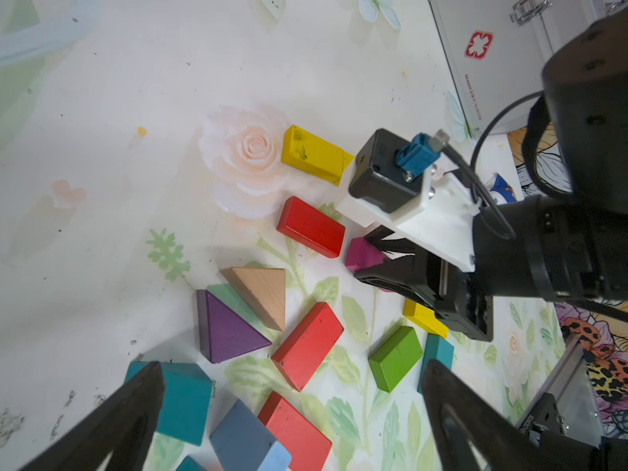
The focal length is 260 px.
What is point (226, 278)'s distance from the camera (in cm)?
19.6

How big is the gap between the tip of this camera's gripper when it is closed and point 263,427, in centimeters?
8.2

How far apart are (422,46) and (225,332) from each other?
48.5 cm

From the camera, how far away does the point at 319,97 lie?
0.281 metres

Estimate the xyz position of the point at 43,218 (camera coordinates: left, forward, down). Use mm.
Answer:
(156, 141, -9)

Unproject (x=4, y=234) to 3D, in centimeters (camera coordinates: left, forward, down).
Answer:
(16.8, 13.2, 0.0)

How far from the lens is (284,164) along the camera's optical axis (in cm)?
24.3

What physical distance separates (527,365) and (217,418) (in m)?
0.491

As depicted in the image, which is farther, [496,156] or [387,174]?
[496,156]

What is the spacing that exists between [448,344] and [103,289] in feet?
1.102

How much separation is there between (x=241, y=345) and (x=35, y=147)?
166 mm

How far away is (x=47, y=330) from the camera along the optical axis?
0.447 feet

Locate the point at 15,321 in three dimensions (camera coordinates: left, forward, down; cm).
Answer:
(15.8, 13.0, 4.3)

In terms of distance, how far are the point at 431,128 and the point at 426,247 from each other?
0.293 metres

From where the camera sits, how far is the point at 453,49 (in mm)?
452

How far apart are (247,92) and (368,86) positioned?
0.172 metres

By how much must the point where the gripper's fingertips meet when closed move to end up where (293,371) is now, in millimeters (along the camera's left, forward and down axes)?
(10, 105, 48)

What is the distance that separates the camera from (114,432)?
6.8 cm

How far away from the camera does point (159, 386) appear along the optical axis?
91 mm

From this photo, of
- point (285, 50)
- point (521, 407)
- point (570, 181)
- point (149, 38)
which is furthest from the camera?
point (521, 407)

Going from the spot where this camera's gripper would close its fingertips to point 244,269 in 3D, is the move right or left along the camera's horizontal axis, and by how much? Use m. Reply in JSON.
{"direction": "left", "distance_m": 0.041}

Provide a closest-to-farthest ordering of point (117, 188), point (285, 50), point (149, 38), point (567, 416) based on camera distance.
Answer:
point (117, 188) → point (149, 38) → point (285, 50) → point (567, 416)

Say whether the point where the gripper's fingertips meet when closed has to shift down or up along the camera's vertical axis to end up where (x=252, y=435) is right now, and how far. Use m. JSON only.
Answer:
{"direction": "down", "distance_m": 0.060}

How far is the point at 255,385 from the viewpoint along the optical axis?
19.8cm

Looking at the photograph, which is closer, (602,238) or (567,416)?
(602,238)

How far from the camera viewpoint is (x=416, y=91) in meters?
0.394
